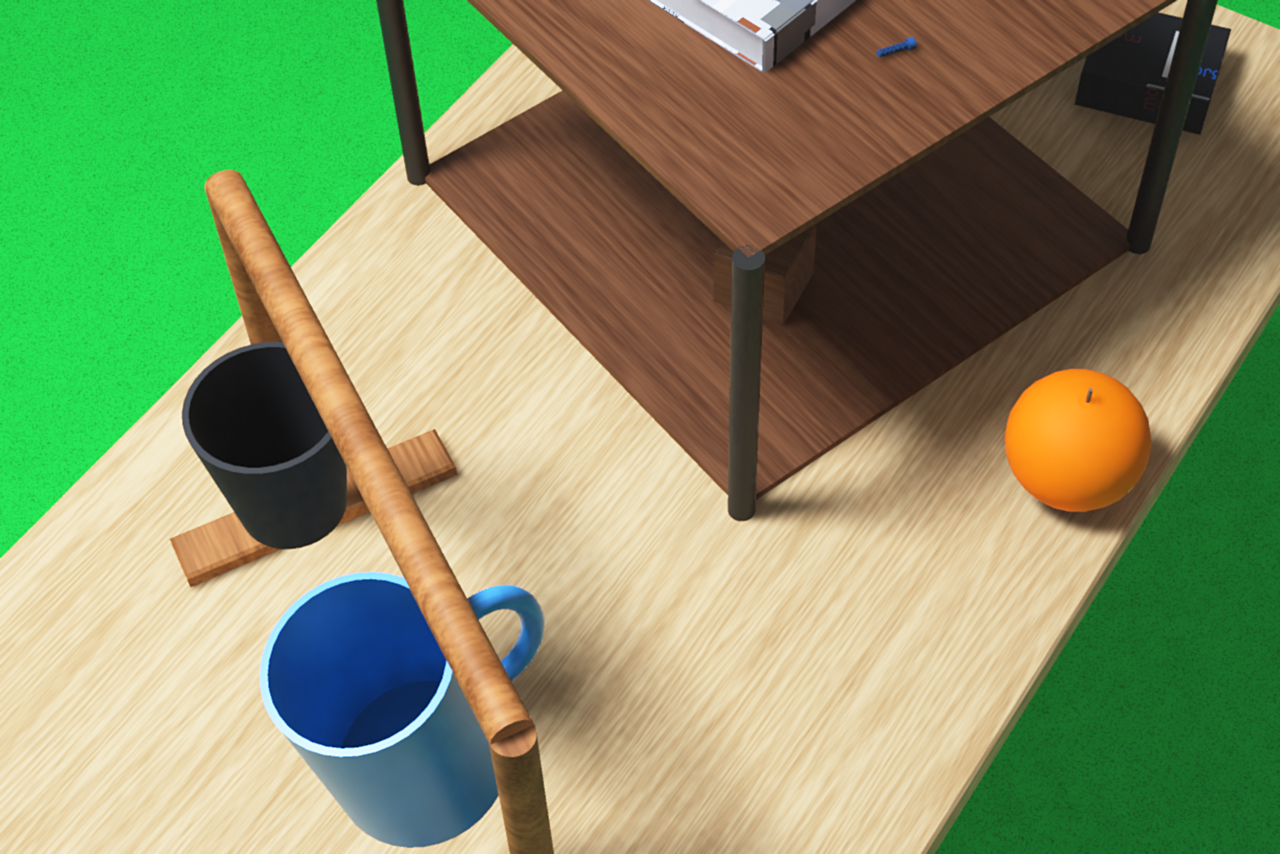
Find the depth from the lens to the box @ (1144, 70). 128cm or so.
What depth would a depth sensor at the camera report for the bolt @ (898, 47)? Depth: 103cm.
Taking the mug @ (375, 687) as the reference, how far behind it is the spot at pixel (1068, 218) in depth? About 36cm further away.
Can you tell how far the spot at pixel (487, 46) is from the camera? It's 225cm away.
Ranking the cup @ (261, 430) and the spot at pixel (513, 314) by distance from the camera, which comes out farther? That's the spot at pixel (513, 314).
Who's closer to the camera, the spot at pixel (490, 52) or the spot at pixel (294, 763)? The spot at pixel (294, 763) sits closer.
